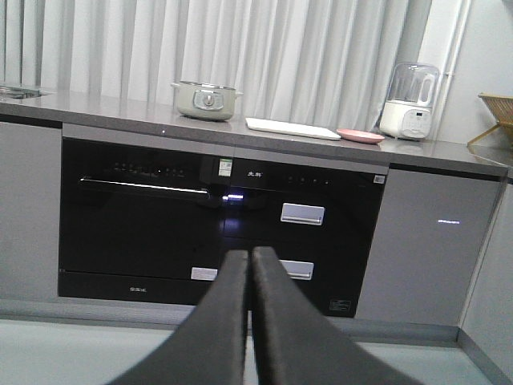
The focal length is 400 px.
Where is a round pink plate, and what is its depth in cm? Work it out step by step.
Location: (361, 135)
Opposite edges: (339, 133), (382, 140)
Span in pixels = √((382 − 339)² + (140 − 133)²) = 44 px
Physical span ≈ 17.3 cm
Distance = focal length × physical span / span in pixels = 400 × 17.3 / 44 = 157.3 cm
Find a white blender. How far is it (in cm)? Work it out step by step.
Location: (409, 101)
Opposite edges: (387, 97), (433, 104)
Span in pixels = √((433 − 387)² + (104 − 97)²) = 47 px
Physical span ≈ 22.1 cm
Distance = focal length × physical span / span in pixels = 400 × 22.1 / 47 = 188.1 cm
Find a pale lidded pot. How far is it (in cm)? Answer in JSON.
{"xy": [207, 99], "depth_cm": 154.8}
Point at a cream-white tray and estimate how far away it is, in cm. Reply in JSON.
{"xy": [292, 129], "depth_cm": 168.4}
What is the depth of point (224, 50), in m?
1.946
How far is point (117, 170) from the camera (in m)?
1.406
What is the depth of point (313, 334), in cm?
7.3
